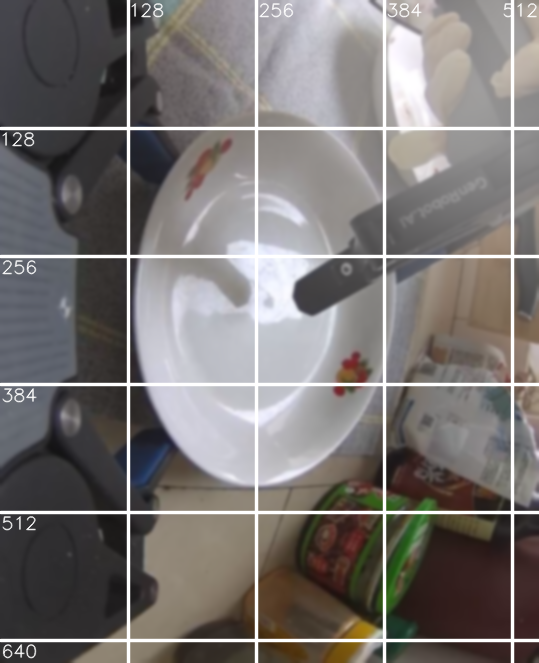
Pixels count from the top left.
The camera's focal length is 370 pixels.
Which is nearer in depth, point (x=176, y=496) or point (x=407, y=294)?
point (x=176, y=496)

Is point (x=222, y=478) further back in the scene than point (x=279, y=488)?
no

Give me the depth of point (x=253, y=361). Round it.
approximately 0.18 m

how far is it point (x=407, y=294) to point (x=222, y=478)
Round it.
approximately 0.26 m

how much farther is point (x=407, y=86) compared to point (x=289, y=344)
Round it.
approximately 0.10 m

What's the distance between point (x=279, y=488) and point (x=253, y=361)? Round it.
approximately 0.11 m

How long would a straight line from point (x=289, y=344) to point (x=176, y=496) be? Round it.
approximately 0.10 m

